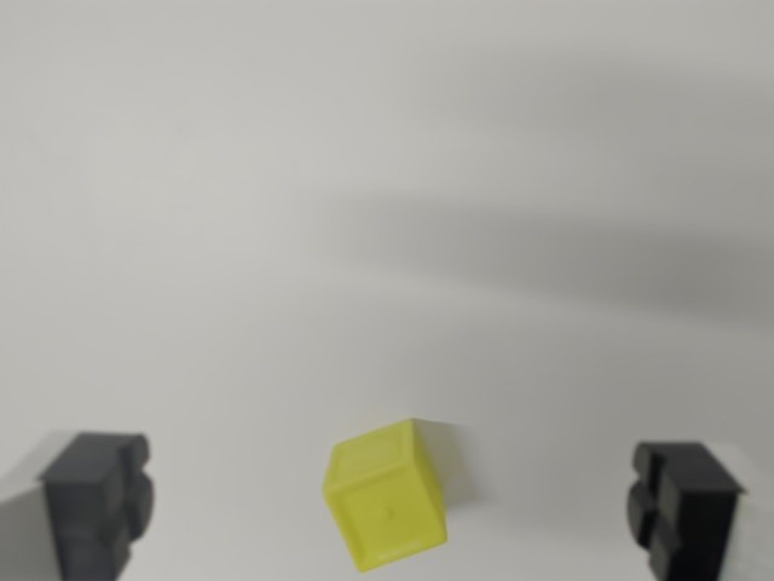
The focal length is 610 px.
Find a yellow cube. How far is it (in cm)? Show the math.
Location: (382, 493)
Edge pixels: (362, 436), (406, 555)
Apparent size = √((406 − 362)² + (555 − 436)²) = 127 px
Actual size ≈ 7.1 cm
Distance = focal length × actual size / apparent size = 610 × 7.1 / 127 = 34.1 cm
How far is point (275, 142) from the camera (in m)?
0.350
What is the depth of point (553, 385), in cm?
37.5
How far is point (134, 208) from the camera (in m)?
0.360
